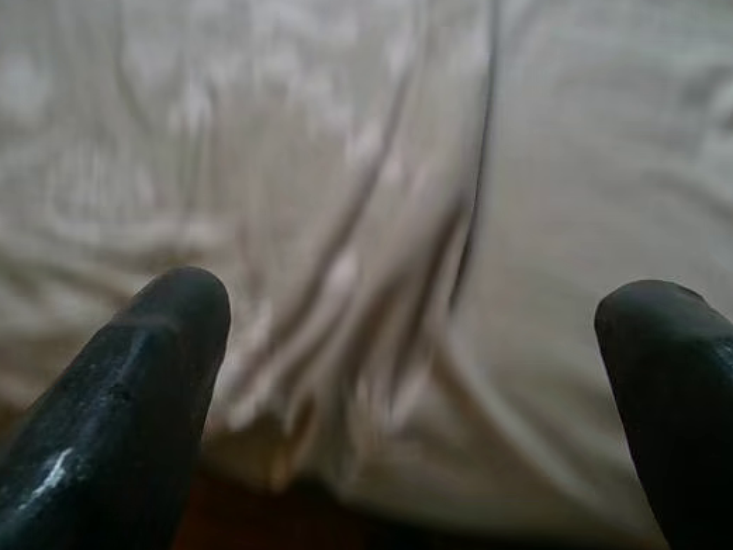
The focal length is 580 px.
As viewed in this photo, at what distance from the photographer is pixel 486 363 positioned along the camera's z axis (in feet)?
0.94

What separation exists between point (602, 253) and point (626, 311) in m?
0.22

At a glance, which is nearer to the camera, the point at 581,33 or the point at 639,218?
the point at 639,218

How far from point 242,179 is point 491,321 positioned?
155 mm

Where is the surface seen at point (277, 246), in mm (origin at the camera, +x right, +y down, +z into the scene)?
(-47, -15, 299)

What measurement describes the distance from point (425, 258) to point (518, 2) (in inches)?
7.25

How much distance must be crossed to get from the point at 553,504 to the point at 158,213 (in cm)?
25.9

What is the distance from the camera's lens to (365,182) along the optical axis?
1.015 feet

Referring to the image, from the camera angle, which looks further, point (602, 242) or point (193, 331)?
point (602, 242)

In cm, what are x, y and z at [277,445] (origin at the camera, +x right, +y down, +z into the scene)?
(-4.6, 8.7, 29.1)

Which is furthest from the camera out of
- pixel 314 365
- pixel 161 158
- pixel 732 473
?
pixel 161 158

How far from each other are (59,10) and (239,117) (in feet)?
0.46

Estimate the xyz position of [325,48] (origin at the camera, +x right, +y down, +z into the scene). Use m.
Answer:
(-0.025, -0.136, 0.341)

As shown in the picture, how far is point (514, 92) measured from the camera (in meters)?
0.33

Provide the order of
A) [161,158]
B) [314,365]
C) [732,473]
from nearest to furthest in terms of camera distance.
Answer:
[732,473] < [314,365] < [161,158]

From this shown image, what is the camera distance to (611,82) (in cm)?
33.4

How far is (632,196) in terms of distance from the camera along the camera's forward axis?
0.31 m

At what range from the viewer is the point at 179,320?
8.1cm

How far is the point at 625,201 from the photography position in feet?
1.01

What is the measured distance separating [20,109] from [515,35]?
297 mm

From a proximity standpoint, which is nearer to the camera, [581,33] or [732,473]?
[732,473]

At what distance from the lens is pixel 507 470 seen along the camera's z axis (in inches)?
11.27

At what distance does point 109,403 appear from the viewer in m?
0.06
